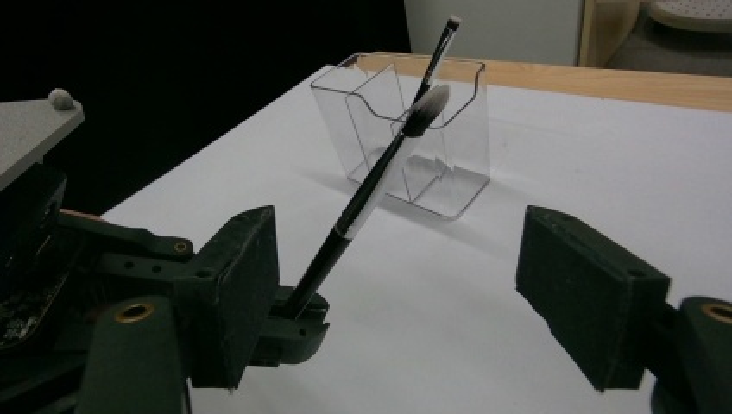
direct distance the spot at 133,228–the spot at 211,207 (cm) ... 25
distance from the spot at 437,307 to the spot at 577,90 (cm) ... 31
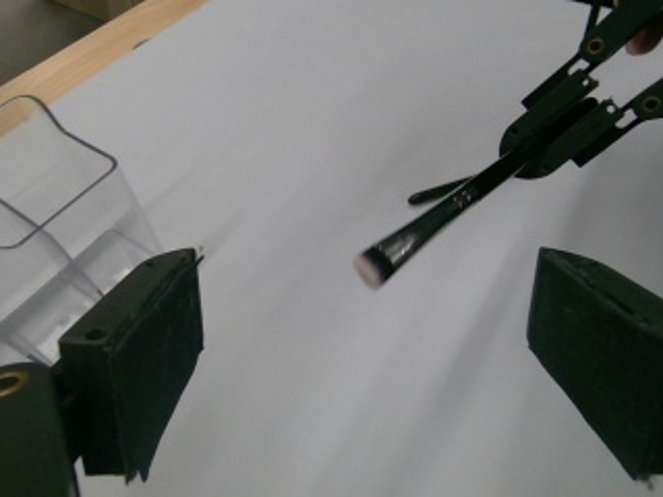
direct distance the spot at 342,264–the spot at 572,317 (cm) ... 19
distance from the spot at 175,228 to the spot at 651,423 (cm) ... 27
